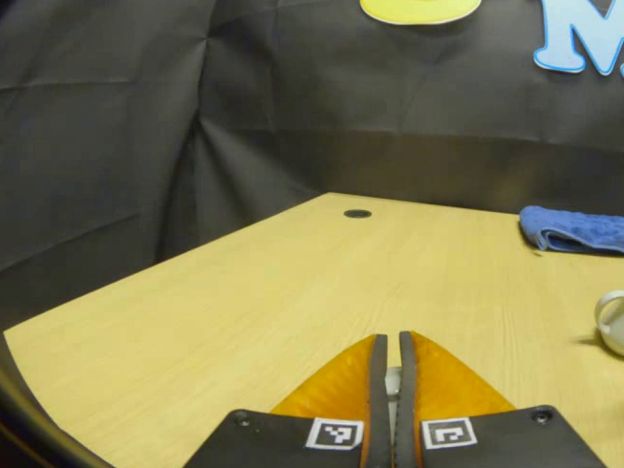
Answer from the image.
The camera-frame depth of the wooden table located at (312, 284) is 37 cm.
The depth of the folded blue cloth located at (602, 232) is 35 cm.
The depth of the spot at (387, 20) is 54 cm.
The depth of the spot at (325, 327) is 29 cm.
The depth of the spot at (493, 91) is 50 cm.
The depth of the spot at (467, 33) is 48 cm.
